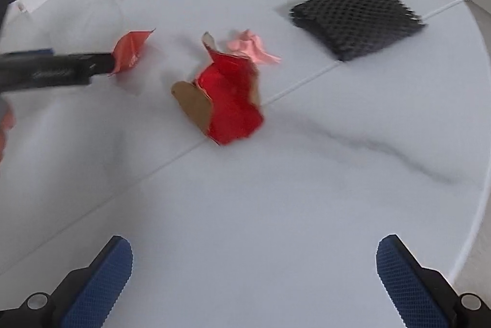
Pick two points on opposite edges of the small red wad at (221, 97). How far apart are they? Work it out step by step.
Real size ≈ 7.2 cm
Edges: (201, 131), (246, 57)
Apparent size = sqrt((246 - 201)^2 + (131 - 57)^2) = 87 px
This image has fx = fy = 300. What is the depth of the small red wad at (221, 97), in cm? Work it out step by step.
Distance from the camera = focal length * real size / apparent size = 300 * 7.2 / 87 = 24.8 cm
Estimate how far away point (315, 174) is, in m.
0.232
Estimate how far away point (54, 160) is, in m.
0.293
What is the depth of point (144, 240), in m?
0.231
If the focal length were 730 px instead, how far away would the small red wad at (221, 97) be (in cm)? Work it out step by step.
Distance from the camera = focal length * real size / apparent size = 730 * 7.2 / 87 = 60.4 cm
